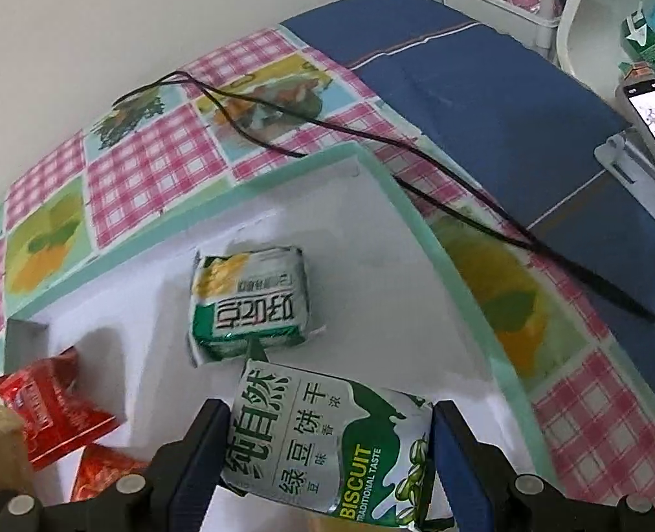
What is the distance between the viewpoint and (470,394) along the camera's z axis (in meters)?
0.178

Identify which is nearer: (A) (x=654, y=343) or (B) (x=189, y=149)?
(A) (x=654, y=343)

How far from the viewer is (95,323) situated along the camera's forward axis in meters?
0.244

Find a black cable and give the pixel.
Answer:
(466, 181)

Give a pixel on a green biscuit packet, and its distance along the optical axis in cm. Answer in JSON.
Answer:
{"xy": [249, 304], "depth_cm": 19.7}

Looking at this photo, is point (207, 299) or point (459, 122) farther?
point (459, 122)

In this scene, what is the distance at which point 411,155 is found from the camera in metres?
0.268

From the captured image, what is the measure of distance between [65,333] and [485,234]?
297 millimetres

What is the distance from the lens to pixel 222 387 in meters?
0.205

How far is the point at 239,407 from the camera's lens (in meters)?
0.106

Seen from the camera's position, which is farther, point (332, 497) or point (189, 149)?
point (189, 149)

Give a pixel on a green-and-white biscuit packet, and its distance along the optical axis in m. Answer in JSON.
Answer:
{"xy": [328, 450], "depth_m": 0.099}

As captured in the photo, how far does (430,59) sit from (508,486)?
36.2 cm

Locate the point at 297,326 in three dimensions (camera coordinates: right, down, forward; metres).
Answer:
(-0.014, 0.029, 0.188)

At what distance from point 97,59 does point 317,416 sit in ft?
1.488

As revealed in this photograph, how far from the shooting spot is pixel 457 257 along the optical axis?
223 millimetres

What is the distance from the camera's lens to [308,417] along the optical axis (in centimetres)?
10.4

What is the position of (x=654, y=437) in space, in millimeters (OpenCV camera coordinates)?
(178, 87, 145)

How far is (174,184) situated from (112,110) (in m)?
0.189

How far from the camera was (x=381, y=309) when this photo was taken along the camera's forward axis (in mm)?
211
